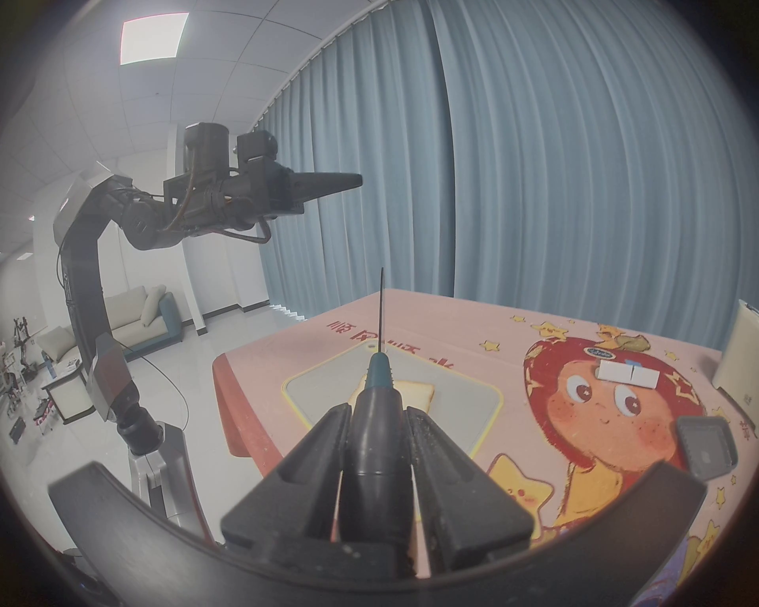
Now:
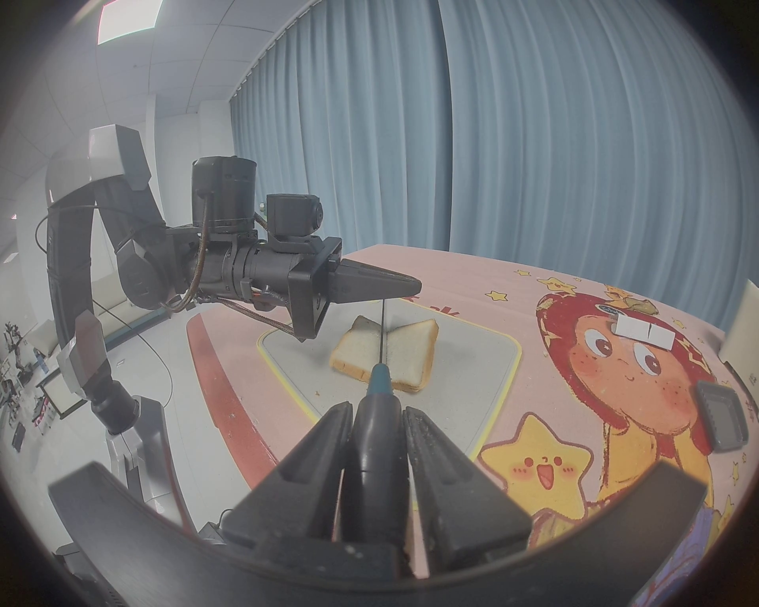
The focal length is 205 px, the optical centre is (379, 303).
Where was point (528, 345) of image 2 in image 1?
[511, 395]
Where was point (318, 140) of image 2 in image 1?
hidden
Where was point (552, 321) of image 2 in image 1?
[538, 370]
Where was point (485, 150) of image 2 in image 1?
[486, 193]
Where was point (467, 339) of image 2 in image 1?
[457, 390]
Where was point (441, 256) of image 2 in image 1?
[442, 302]
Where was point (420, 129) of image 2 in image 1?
[425, 174]
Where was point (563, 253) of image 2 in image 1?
[564, 288]
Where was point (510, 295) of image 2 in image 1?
[502, 345]
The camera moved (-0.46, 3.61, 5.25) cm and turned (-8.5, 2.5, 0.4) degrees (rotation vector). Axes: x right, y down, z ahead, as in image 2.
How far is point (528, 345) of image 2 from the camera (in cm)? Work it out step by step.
Match in image 1: (511, 395)
Lens distortion: too large to triangulate
Depth by eye: about 19.6 cm
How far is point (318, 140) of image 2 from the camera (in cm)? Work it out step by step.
Match in image 1: hidden, so can't triangulate
Depth by eye: about 124.0 cm
